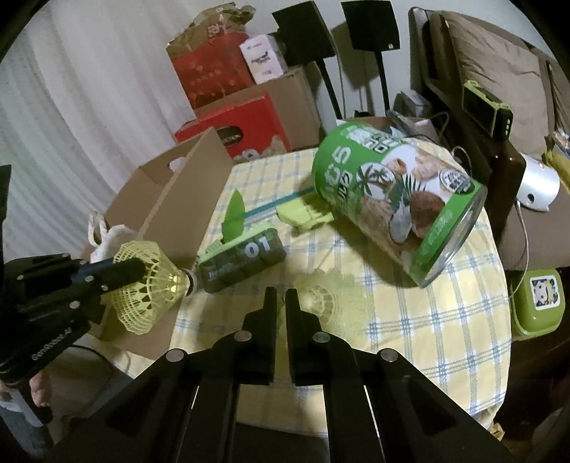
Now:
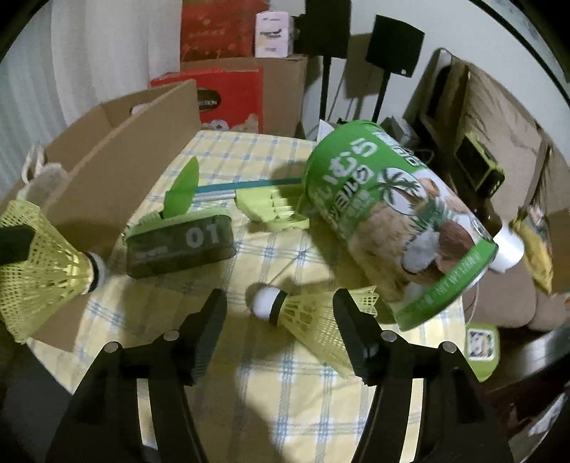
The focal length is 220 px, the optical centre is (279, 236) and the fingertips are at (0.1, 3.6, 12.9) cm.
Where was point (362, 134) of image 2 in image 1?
[339, 142]
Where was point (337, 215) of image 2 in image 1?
[345, 212]
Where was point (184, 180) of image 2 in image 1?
[233, 210]
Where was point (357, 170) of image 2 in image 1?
[342, 176]
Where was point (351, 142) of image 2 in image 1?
[332, 154]
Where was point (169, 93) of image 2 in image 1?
[199, 143]
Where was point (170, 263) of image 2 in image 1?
[237, 274]
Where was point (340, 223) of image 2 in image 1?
[349, 217]
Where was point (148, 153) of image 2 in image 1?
[198, 197]
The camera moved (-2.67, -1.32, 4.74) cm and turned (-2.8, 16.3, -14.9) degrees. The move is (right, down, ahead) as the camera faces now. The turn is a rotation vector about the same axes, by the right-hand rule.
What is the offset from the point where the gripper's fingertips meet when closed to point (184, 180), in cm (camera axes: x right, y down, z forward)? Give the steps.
Match in image 1: (233, 210)
Lens distortion: too large to triangulate
Depth ≈ 23.1 cm
Right of the camera ≈ -11.0 cm
Down from the camera ≈ -6.4 cm
Offset = (right, down, depth) - fingertips = (-11.0, -6.4, 23.1) - (0.1, 3.6, 12.9) = (-11.1, -10.0, 10.2) cm
Would closing now pinch that exact spot? no
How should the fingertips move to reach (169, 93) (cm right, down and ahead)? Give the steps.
Match in image 1: (199, 143)
Lens distortion: too large to triangulate
Depth ≈ 20.5 cm
Right of the camera ≈ -13.7 cm
Down from the camera ≈ -17.7 cm
Offset = (right, down, depth) - fingertips = (-13.7, -17.7, 20.5) - (0.1, 3.6, 12.9) = (-13.8, -21.3, 7.6) cm
Would closing now pinch that exact spot? no
